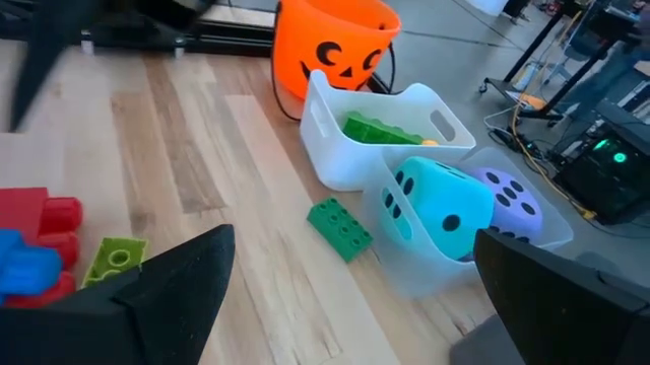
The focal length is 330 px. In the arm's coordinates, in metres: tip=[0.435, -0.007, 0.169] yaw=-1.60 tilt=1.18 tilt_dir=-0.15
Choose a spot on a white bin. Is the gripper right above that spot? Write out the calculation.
White bin: pixel (341, 157)
Where the gripper would land: below the image
Gap right in the image ≈ 0.044 m
Gap up in the image ≈ 0.205 m
Image right, in the arm's axes = (cos(yaw), sin(yaw)) = (cos(-1.60), sin(-1.60)) = (-0.029, -1.000)
Image up, in the arm's axes = (-sin(yaw), cos(yaw)) = (1.000, -0.029)
Move = gap right · image right + gap up · image up = 0.044 · (-0.029, -1.000) + 0.205 · (1.000, -0.029) = (0.204, -0.050) m
New position = tip + move = (0.435, -0.007) + (0.204, -0.050) = (0.639, -0.057) m
Distance to move = √(0.204² + (-0.050)²) = 0.210 m
Lined up (within 0.02 m)? 0.210 ≥ 0.02, so no
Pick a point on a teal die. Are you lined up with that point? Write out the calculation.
Teal die: pixel (450, 198)
Where the gripper would land: below the image
Gap right in the image ≈ 0.132 m
Gap up in the image ≈ 0.138 m
Image right, in the arm's axes = (cos(yaw), sin(yaw)) = (cos(-1.60), sin(-1.60)) = (-0.029, -1.000)
Image up, in the arm's axes = (-sin(yaw), cos(yaw)) = (1.000, -0.029)
Move = gap right · image right + gap up · image up = 0.132 · (-0.029, -1.000) + 0.138 · (1.000, -0.029) = (0.134, -0.136) m
New position = tip + move = (0.435, -0.007) + (0.134, -0.136) = (0.569, -0.143) m
Distance to move = √(0.134² + (-0.136)²) = 0.191 m
Lined up (within 0.02 m)? 0.191 ≥ 0.02, so no
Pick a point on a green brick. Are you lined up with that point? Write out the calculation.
Green brick: pixel (330, 218)
Where the gripper would land: below the image
Gap right in the image ≈ 0.042 m
Gap up in the image ≈ 0.147 m
Image right, in the arm's axes = (cos(yaw), sin(yaw)) = (cos(-1.60), sin(-1.60)) = (-0.029, -1.000)
Image up, in the arm's axes = (-sin(yaw), cos(yaw)) = (1.000, -0.029)
Move = gap right · image right + gap up · image up = 0.042 · (-0.029, -1.000) + 0.147 · (1.000, -0.029) = (0.146, -0.046) m
New position = tip + move = (0.435, -0.007) + (0.146, -0.046) = (0.581, -0.053) m
Distance to move = √(0.146² + (-0.046)²) = 0.153 m
Lined up (within 0.02 m)? 0.153 ≥ 0.02, so no
